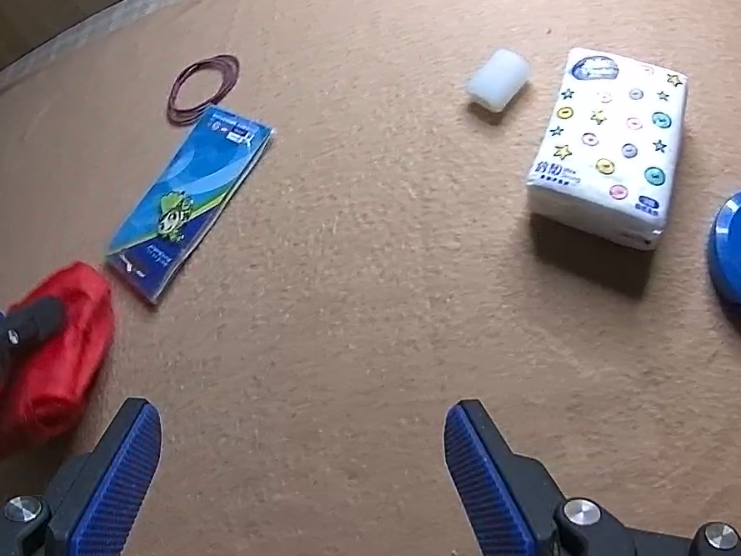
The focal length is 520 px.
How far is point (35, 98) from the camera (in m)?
0.437
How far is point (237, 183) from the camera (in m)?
0.265
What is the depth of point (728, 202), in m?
0.143
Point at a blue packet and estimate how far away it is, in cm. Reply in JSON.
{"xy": [216, 155], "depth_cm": 27.7}
